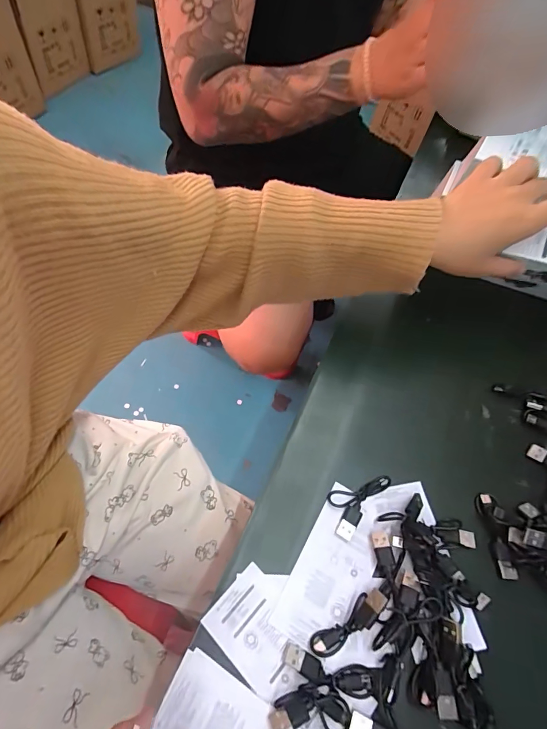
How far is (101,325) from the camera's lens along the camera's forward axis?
1.031 feet

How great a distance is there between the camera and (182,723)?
0.24m

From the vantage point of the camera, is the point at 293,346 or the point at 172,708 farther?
the point at 293,346

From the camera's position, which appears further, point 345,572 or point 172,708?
point 345,572

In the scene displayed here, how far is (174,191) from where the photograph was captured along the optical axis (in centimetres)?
29.9

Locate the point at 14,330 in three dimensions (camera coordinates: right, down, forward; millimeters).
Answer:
(-161, -21, 218)

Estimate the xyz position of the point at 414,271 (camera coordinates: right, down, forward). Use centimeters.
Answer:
(11.7, -7.9, 33.1)

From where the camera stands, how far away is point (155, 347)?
46.76 inches

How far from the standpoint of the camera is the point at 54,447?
38.1 centimetres

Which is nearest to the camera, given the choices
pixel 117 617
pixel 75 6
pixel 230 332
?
pixel 117 617

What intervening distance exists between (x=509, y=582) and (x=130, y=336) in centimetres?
38.0

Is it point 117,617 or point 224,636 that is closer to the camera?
point 224,636

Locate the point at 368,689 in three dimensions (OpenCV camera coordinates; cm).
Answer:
(6.3, 22.3, 27.1)

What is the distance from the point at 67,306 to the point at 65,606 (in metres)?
0.34

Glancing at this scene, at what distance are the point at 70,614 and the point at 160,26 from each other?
2.385ft

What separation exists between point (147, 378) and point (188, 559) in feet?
2.66

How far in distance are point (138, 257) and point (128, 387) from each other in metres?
0.92

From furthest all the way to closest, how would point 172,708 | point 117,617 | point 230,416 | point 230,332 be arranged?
point 230,416 > point 230,332 > point 117,617 > point 172,708

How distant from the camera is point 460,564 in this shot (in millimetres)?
316

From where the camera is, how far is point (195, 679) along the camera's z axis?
0.849 ft

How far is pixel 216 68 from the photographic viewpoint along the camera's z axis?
1.537ft

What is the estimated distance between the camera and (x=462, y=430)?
0.38 meters

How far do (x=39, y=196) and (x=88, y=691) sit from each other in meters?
0.43
